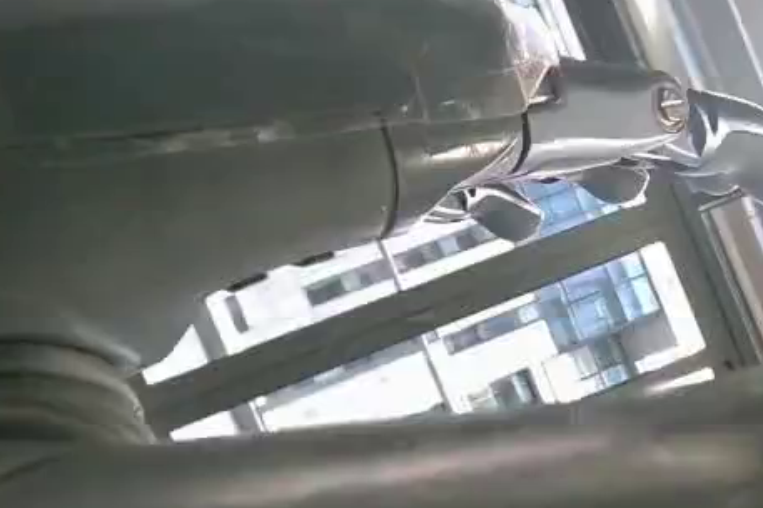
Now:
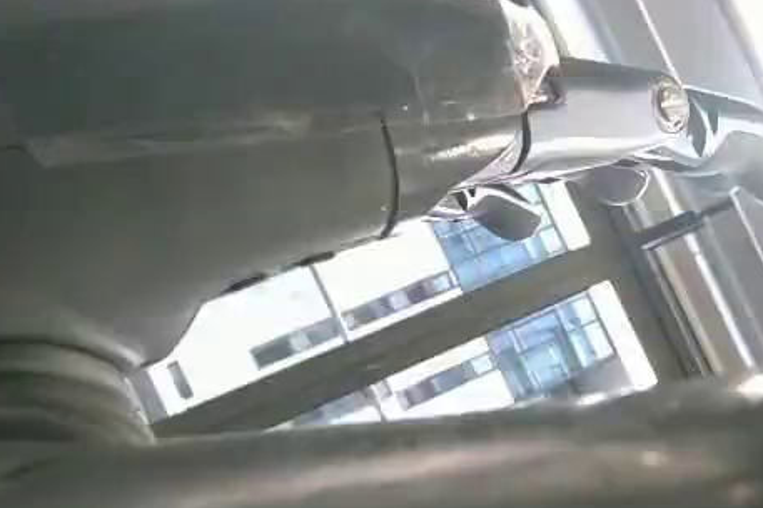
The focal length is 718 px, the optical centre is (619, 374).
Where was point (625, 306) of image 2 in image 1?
[675, 264]
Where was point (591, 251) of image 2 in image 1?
[644, 207]
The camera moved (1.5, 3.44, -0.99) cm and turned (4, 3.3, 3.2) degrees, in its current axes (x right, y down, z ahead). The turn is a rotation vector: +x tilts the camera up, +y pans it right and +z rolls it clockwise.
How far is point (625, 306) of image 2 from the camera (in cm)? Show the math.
Same point in image 1: (675, 264)
Lens distortion: small
Corrected for the turn = (675, 264) rotated by (-4, -3.3, -3.2) degrees = (628, 313)
Shift in y = 313 - 306 = 7 px, too small to triangulate
Depth by eye ≈ 295.2 cm
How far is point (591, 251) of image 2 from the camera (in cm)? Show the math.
Same point in image 1: (644, 207)
Lens distortion: small
Corrected for the turn = (644, 207) rotated by (-4, -3.3, -3.2) degrees = (595, 259)
Shift in y = 259 - 251 = 8 px, too small to triangulate
Depth by eye ≈ 296.3 cm
